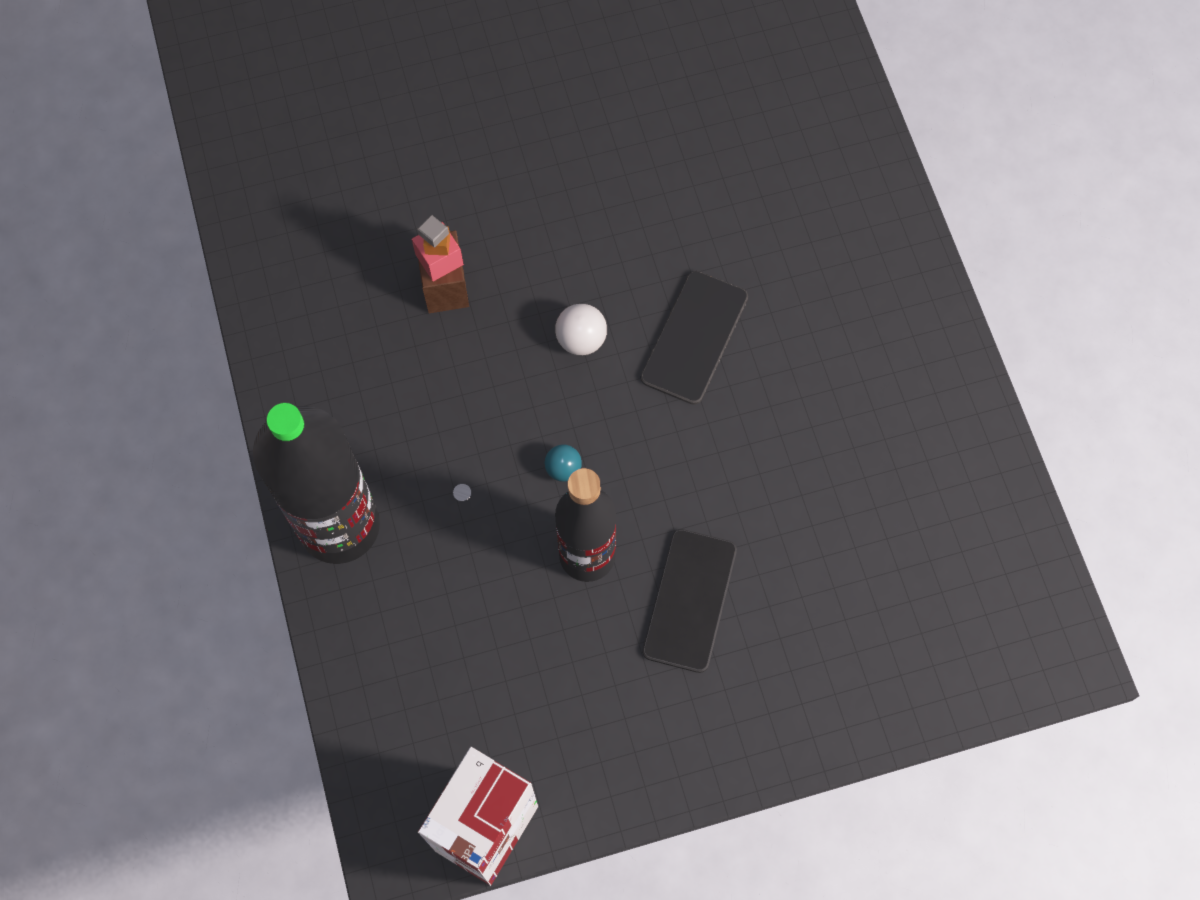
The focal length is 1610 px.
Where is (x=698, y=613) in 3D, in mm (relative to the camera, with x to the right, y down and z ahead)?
(103, 171, 1682)

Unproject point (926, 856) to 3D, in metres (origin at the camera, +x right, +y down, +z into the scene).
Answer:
(0.445, 0.554, 2.192)

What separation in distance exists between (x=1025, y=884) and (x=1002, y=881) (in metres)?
0.03

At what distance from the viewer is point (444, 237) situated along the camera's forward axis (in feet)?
5.58

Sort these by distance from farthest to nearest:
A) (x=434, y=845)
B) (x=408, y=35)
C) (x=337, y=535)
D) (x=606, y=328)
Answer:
1. (x=408, y=35)
2. (x=606, y=328)
3. (x=337, y=535)
4. (x=434, y=845)

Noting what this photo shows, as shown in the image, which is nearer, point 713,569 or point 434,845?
point 434,845

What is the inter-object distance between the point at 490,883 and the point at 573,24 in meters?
1.01

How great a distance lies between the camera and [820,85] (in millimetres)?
1913

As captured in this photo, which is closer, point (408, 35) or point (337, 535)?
point (337, 535)

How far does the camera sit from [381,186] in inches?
73.60

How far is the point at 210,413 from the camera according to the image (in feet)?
7.95

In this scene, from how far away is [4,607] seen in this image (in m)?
2.32

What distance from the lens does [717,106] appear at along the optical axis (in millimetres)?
1904

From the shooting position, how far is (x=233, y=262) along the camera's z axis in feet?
6.03

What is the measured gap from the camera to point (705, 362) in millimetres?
1781

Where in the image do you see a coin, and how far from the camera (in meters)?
(462, 492), 1.736 meters

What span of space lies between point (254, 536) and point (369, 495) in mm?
756

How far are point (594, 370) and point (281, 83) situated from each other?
52.8 cm
